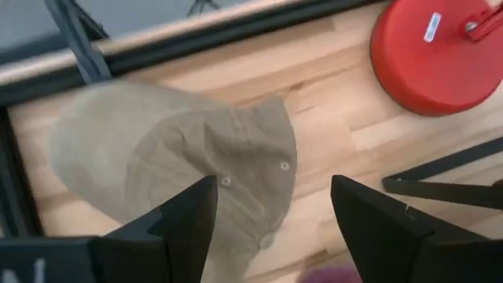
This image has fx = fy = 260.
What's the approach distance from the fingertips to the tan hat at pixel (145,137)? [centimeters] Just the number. 9.5
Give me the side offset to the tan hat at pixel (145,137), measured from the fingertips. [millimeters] left 97
